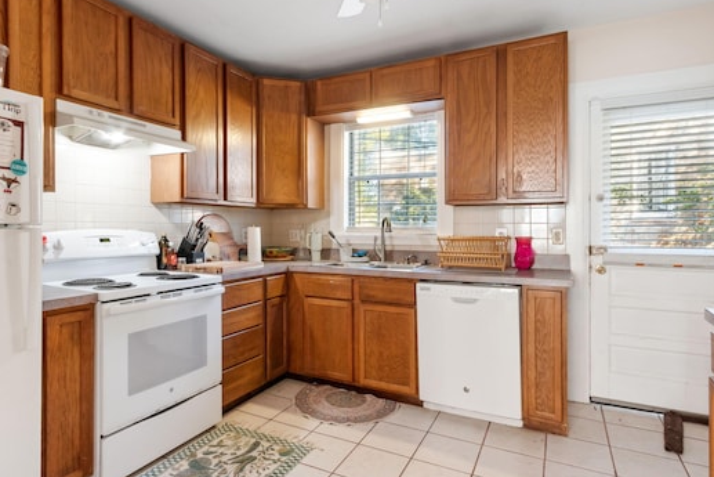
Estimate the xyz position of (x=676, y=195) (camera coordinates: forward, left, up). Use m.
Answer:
(2.65, -1.93, 0.26)

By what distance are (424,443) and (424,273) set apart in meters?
0.96

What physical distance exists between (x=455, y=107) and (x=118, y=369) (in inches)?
98.8

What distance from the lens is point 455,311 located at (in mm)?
2561

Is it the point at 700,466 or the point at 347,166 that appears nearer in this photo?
the point at 700,466

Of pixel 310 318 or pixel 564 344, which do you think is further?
pixel 310 318

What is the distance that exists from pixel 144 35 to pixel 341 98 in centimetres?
142

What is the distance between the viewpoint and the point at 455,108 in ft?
9.34

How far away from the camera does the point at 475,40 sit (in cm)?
290

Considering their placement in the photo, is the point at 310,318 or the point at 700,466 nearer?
the point at 700,466

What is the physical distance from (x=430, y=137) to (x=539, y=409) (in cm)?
204

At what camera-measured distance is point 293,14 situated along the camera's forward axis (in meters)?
2.47

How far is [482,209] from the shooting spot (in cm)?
310

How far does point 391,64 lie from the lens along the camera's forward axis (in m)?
3.18

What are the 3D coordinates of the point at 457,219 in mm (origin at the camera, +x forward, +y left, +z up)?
(3169, -748, 149)

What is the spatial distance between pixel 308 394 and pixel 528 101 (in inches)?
94.9

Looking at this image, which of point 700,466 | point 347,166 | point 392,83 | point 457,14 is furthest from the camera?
point 347,166

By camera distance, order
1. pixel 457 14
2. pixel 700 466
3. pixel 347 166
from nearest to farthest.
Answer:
pixel 700 466 < pixel 457 14 < pixel 347 166

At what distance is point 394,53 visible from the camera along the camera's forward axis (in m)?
3.05

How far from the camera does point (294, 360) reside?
3077 millimetres

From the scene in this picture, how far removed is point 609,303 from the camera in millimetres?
2801

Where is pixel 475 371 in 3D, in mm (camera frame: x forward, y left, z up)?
(2535, -698, -786)

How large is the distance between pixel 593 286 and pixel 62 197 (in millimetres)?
3280
